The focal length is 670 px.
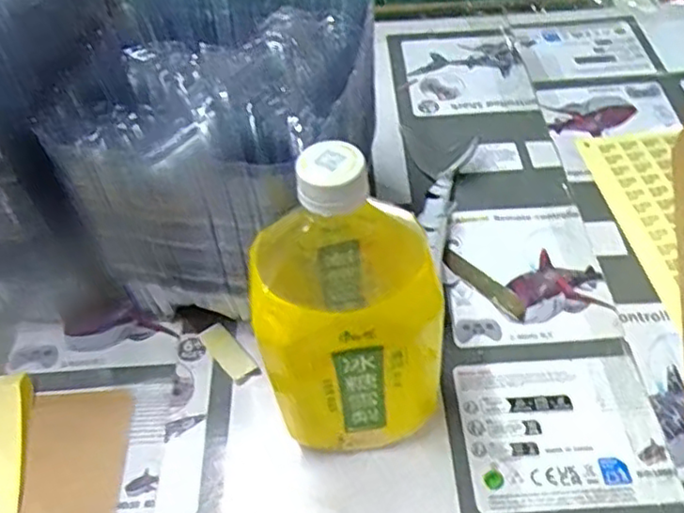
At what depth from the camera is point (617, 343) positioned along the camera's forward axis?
44.9 centimetres

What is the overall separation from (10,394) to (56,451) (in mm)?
48

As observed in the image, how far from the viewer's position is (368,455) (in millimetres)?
402

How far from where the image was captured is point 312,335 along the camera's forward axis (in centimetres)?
30.7

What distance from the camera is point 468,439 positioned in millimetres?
408

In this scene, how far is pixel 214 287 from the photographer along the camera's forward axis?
419mm

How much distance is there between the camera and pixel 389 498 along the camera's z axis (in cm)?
38.7

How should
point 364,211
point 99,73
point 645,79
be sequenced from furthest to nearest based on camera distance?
point 645,79 > point 99,73 > point 364,211

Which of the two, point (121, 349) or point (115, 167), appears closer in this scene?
point (115, 167)

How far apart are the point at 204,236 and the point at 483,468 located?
0.214 m

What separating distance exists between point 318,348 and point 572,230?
28.5 cm

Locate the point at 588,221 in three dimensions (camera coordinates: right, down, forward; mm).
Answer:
(194, -28, 521)

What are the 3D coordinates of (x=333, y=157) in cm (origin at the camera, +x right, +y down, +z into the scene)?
(-0.4, -4.1, 27.5)

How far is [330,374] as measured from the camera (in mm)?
331

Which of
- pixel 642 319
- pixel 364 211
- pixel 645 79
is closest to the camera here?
pixel 364 211

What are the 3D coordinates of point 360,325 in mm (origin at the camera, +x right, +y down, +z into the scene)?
(8, 32, 304)

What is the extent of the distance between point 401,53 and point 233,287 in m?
0.337

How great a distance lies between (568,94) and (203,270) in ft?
1.308

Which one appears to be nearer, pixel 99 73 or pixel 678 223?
pixel 99 73

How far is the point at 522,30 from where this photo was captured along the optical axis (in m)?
0.686

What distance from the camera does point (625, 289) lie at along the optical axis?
0.475 metres

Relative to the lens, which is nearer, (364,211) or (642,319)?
(364,211)

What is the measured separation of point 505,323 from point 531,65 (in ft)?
1.010
